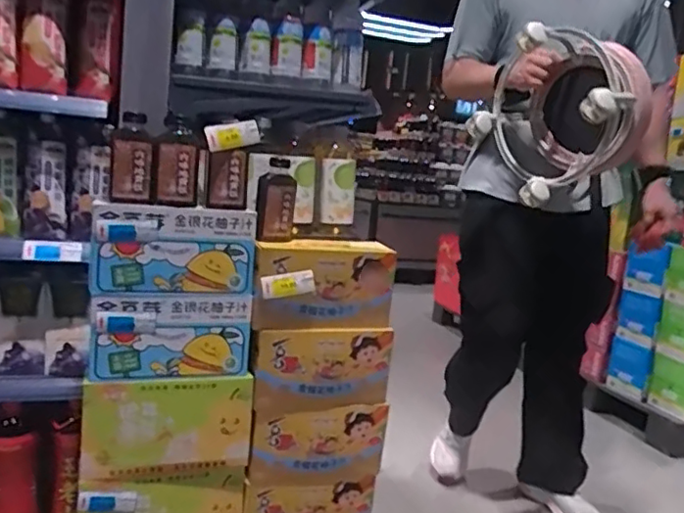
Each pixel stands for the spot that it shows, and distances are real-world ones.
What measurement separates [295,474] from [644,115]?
1047mm

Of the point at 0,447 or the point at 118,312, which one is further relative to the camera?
the point at 0,447

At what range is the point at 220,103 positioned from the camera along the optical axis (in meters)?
1.268

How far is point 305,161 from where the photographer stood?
4.075 feet

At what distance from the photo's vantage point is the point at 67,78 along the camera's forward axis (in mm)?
1216

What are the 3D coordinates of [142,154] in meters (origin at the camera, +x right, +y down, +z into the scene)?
(-0.345, -0.177, 1.048)

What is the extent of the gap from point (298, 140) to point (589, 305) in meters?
0.915

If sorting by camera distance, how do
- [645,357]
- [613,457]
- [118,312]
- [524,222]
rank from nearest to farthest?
[118,312] → [524,222] → [613,457] → [645,357]

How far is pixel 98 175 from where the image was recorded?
1.240 meters

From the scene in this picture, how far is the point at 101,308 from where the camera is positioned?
3.551ft

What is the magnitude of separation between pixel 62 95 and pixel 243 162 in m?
0.524

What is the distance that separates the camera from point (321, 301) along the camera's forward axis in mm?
1176

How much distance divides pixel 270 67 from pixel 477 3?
2.086 feet

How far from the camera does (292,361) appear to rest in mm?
1181

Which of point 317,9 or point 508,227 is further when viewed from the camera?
point 508,227

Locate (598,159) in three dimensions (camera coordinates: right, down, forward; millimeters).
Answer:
(530, -202, 1254)

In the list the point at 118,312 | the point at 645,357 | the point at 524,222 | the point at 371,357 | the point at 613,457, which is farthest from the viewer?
the point at 645,357

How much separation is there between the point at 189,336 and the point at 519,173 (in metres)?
0.809

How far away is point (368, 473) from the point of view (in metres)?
1.280

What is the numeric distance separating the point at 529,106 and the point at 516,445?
1.024 meters

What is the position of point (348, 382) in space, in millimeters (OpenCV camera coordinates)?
(13, 256, 1232)

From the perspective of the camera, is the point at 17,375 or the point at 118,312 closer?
the point at 118,312

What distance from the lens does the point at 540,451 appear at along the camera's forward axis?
1831 millimetres
